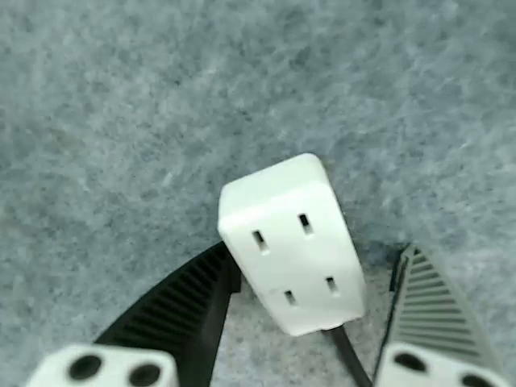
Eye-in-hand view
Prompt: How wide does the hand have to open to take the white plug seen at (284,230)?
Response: approx. 3.0 cm

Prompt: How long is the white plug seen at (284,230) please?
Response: approx. 5.1 cm

